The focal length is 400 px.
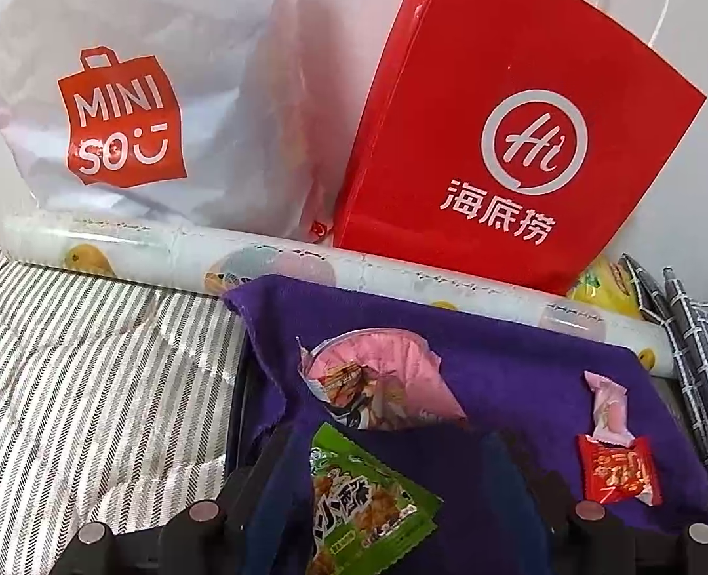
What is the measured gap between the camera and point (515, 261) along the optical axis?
0.321m

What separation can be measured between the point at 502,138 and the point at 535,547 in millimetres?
262

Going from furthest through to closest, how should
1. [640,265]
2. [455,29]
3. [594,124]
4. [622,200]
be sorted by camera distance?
[640,265] > [622,200] > [594,124] > [455,29]

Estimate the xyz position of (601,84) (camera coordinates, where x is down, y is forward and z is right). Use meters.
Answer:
(-0.150, 0.220, 0.168)

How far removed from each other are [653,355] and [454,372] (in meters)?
0.249

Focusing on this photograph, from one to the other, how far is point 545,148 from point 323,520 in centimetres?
27.4

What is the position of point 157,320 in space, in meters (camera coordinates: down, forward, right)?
(0.019, 0.238, -0.127)

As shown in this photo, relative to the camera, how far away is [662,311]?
37.1 cm

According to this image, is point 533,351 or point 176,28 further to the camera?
point 533,351

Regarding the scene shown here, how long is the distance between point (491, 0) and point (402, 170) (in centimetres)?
13.8

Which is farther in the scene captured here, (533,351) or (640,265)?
(640,265)

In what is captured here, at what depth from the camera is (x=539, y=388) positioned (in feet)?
0.892

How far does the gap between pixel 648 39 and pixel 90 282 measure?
535 mm

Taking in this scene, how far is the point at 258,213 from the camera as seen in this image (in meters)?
0.273

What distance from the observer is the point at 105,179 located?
226 mm

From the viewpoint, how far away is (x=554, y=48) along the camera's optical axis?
0.690ft

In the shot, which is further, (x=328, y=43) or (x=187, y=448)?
(x=328, y=43)

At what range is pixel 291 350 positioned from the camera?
8.92 inches

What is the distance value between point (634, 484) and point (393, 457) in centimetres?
17.0

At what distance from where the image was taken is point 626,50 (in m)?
0.198

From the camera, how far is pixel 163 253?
0.235 metres

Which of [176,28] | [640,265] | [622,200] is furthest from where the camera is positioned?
[640,265]

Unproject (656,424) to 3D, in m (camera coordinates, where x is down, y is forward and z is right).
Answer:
(0.109, 0.252, 0.251)
